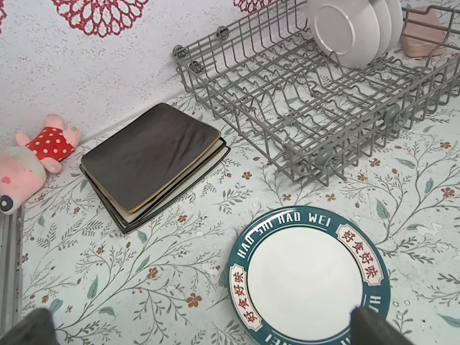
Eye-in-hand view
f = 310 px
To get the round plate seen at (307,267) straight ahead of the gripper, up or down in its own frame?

Go down.

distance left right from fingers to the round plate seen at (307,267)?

About 13.0 centimetres to the right.

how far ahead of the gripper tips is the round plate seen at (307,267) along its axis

The round plate seen at (307,267): 21.8 centimetres.

